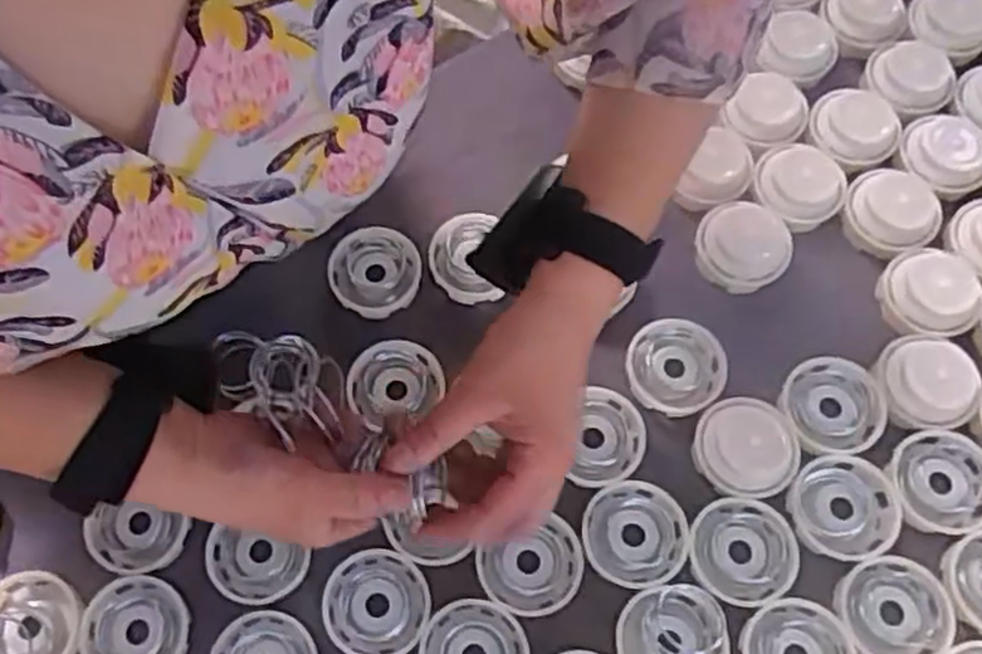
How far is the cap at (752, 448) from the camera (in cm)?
53.0
